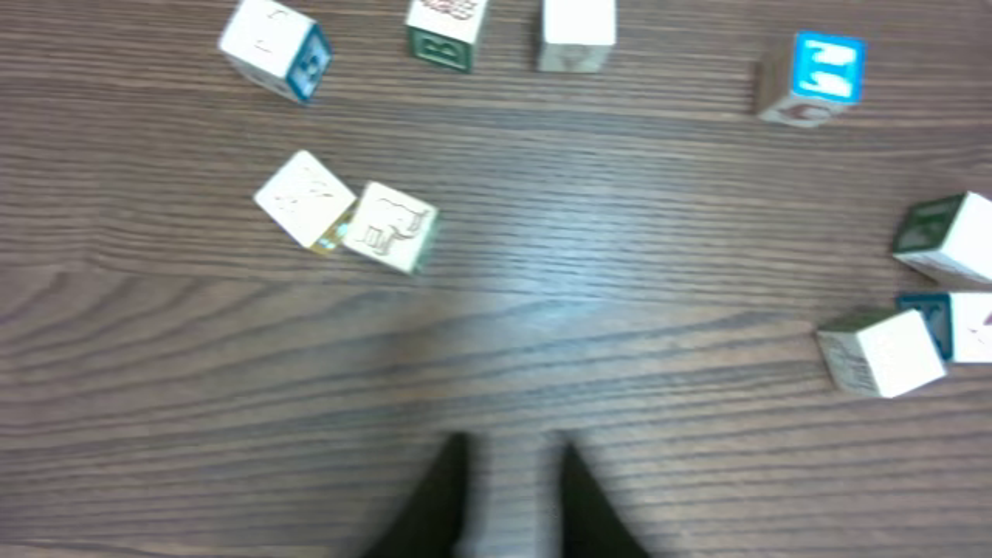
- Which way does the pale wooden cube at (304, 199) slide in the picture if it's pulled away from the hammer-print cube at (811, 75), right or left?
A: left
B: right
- A
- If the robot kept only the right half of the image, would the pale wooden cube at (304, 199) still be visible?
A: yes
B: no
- B
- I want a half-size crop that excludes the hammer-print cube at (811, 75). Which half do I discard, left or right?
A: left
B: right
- B
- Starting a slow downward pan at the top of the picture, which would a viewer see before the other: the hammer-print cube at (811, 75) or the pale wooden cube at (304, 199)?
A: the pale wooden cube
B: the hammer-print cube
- B
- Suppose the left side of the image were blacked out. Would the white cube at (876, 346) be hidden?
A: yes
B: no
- B
